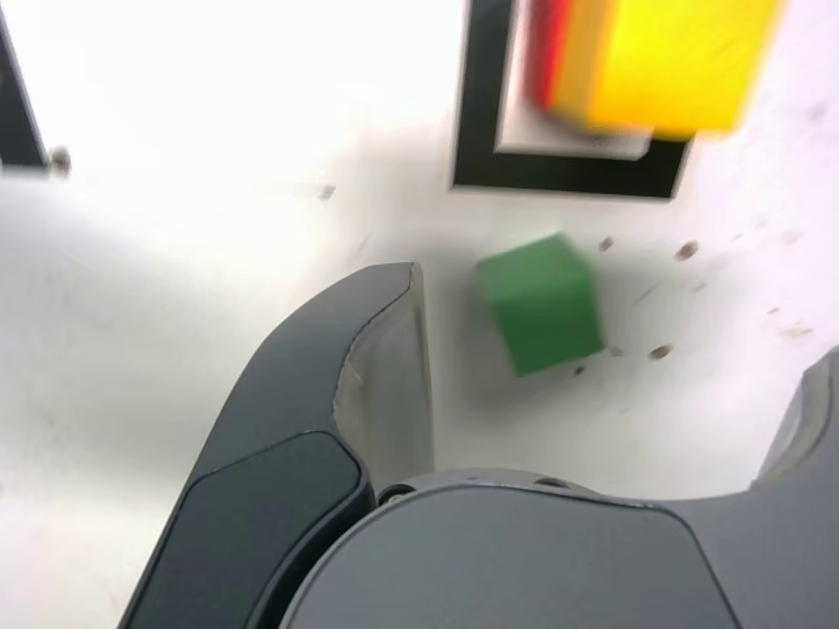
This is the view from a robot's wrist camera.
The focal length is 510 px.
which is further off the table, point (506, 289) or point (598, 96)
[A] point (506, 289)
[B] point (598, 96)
B
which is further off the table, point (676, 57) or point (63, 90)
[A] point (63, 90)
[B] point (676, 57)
B
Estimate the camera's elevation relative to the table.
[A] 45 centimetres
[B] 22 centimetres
B
